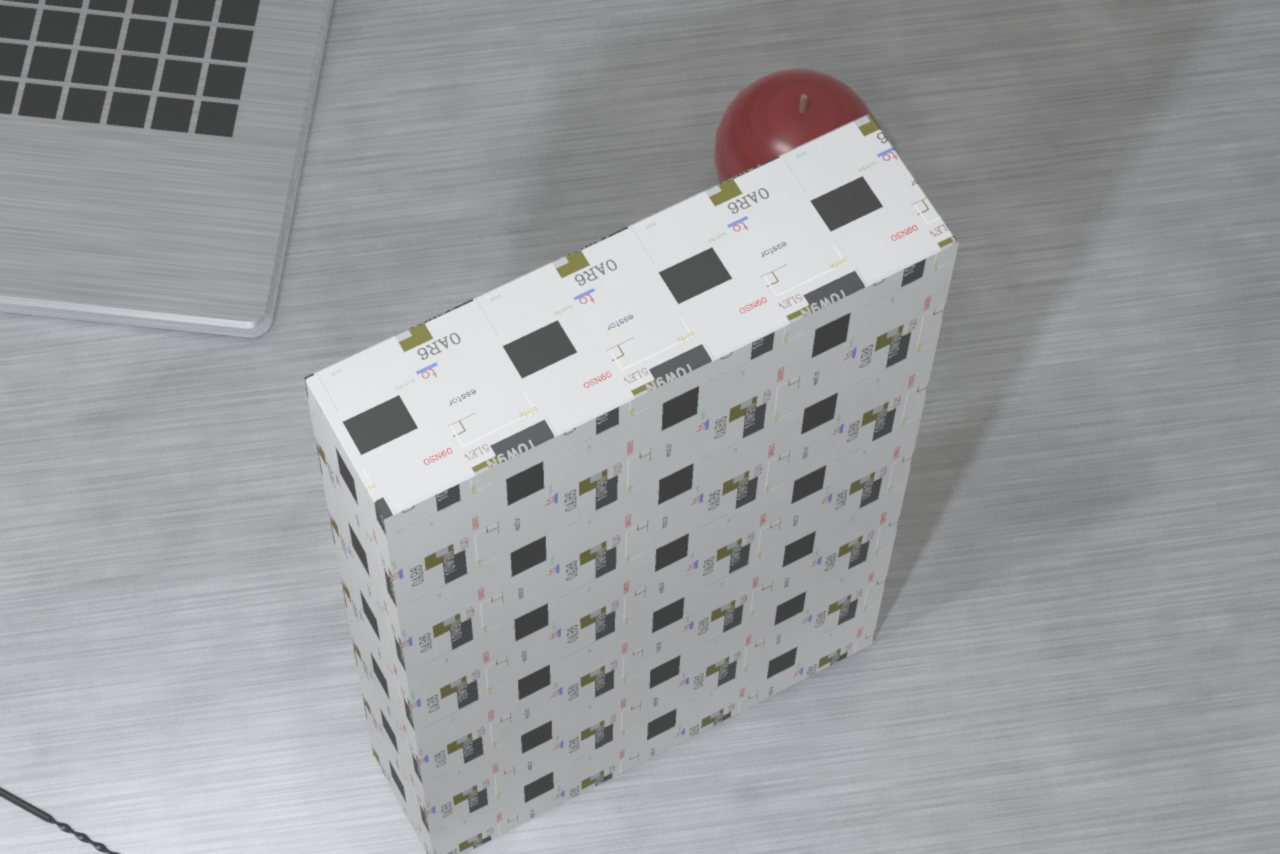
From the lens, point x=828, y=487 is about 1023 millimeters away.
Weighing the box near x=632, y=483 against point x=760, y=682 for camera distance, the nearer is the box near x=632, y=483.
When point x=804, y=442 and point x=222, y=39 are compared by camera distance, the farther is point x=222, y=39.
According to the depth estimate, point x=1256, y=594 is 1202 millimeters from the camera.
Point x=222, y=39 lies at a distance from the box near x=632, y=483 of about 446 millimeters.
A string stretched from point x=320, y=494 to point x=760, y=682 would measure 198 millimeters.
